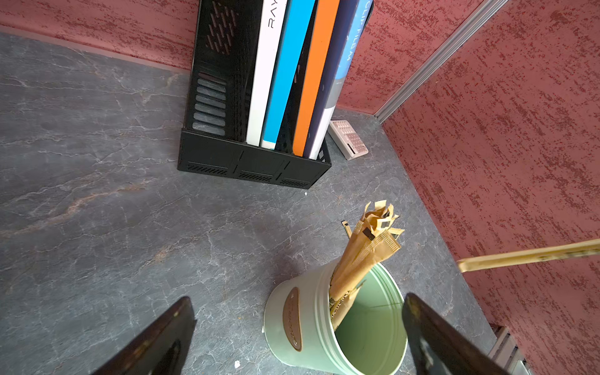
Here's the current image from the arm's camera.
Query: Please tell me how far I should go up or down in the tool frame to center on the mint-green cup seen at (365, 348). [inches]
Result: Down 6.7 inches
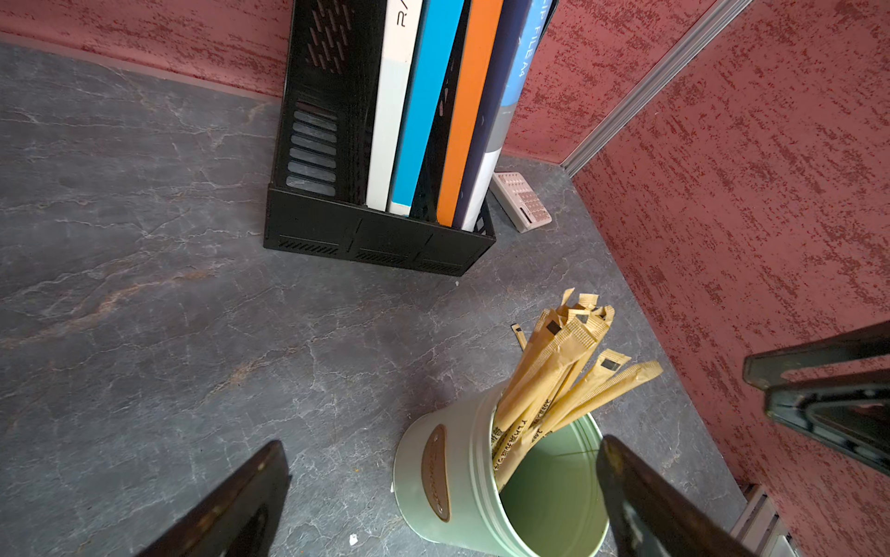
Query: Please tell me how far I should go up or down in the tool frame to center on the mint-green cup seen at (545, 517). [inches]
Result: Down 6.5 inches
